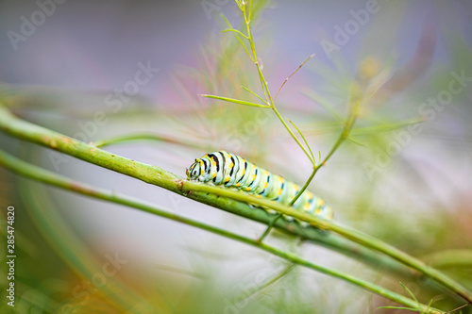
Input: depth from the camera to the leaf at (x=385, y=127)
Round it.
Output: Depth: 19 centimeters.
